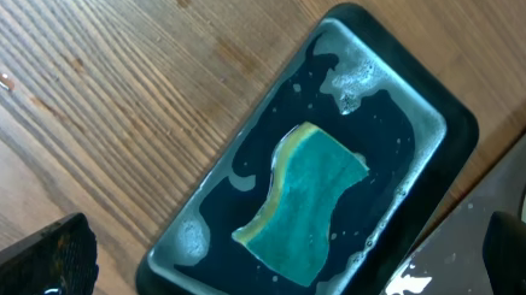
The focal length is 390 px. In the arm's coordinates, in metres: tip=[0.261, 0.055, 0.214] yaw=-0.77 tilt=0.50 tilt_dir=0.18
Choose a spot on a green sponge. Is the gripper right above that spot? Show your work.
Green sponge: at (317, 167)
Spot straight below the gripper: (201, 122)
Error right in the picture ≈ 0.098 m
Error up in the picture ≈ -0.041 m
Picture right, in the arm's axes = (cos(yaw), sin(yaw)) = (cos(-0.77), sin(-0.77)) = (0.718, -0.696)
Picture up, in the arm's axes = (-sin(yaw), cos(yaw)) = (0.696, 0.718)
Move = error right × picture right + error up × picture up = 0.098 × (0.718, -0.696) + (-0.041) × (0.696, 0.718) = (0.042, -0.098) m
Target = tip + move = (0.261, 0.055) + (0.042, -0.098) = (0.303, -0.043) m
Length of the move = √(0.042² + (-0.098)²) = 0.107 m
Lined up (within 0.02 m)? 0.107 ≥ 0.02, so no
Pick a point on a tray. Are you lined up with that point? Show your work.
Tray: at (352, 87)
Spot straight below the gripper: (201, 122)
Error right in the picture ≈ 0.132 m
Error up in the picture ≈ 0.029 m
Picture right, in the arm's axes = (cos(yaw), sin(yaw)) = (cos(-0.77), sin(-0.77)) = (0.718, -0.696)
Picture up, in the arm's axes = (-sin(yaw), cos(yaw)) = (0.696, 0.718)
Move = error right × picture right + error up × picture up = 0.132 × (0.718, -0.696) + 0.029 × (0.696, 0.718) = (0.115, -0.071) m
Target = tip + move = (0.261, 0.055) + (0.115, -0.071) = (0.376, -0.016) m
Length of the move = √(0.115² + (-0.071)²) = 0.135 m
Lined up (within 0.02 m)? 0.135 ≥ 0.02, so no
